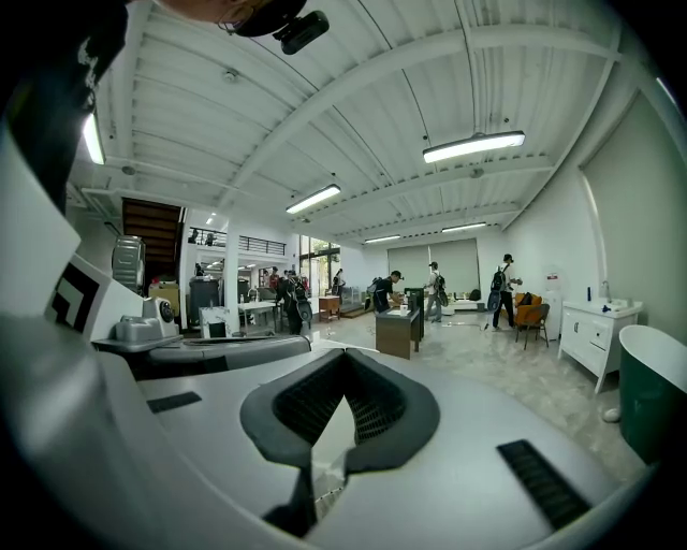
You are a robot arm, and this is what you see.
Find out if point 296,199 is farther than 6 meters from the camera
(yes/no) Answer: No
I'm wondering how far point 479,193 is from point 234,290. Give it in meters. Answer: 5.42 meters
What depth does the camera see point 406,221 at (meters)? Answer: 4.22 meters
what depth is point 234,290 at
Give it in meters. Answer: 2.95 meters
